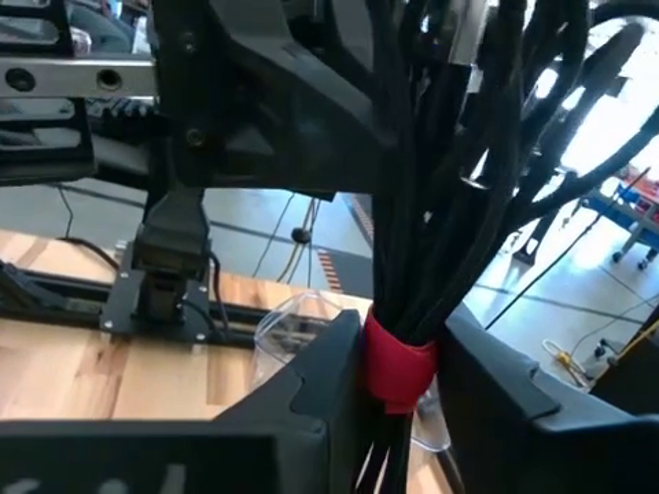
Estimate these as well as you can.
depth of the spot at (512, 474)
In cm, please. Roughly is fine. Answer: Looks like 6 cm.
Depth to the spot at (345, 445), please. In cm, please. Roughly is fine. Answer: The depth is 7 cm.
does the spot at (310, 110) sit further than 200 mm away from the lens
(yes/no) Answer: no
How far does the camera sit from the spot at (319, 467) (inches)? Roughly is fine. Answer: It's roughly 2 in from the lens.
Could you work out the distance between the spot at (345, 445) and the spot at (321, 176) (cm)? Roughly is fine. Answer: Best guess: 6 cm.
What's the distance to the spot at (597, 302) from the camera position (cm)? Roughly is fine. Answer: It's 397 cm away.
